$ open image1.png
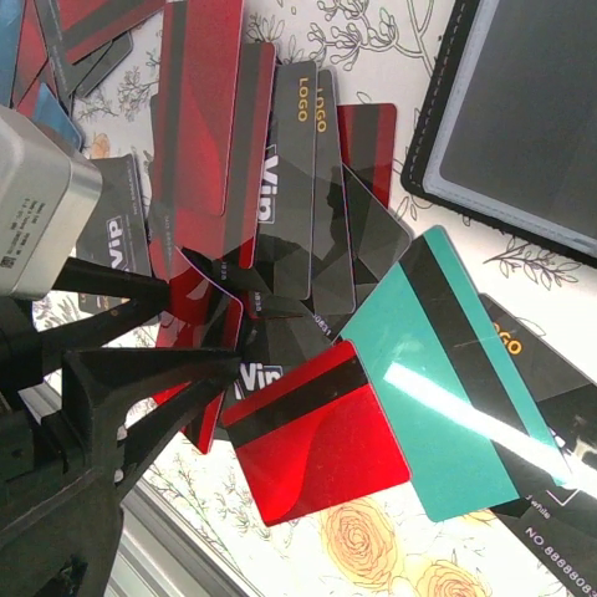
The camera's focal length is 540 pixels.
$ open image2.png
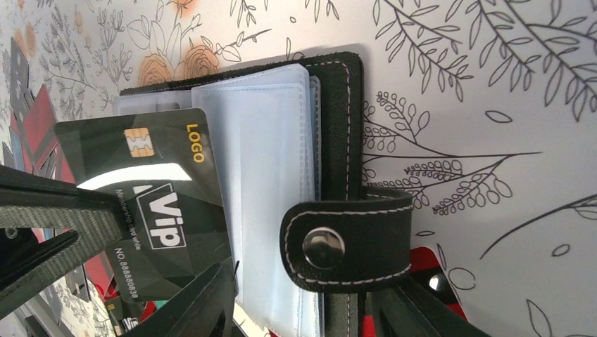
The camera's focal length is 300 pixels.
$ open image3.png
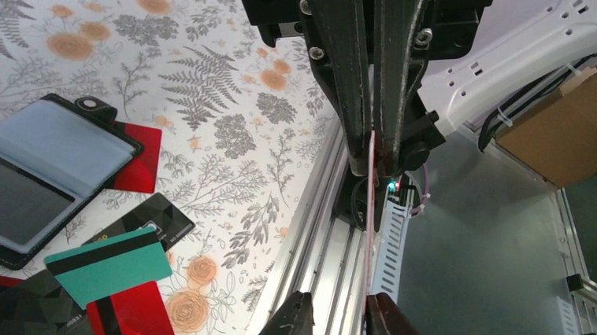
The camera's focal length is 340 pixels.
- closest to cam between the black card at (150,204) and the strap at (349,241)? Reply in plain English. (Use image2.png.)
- The strap is closer.
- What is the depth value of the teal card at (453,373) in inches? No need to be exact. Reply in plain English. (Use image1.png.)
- Somewhere near 7 in.
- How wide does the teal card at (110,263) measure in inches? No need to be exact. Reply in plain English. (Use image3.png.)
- Around 2 in across.
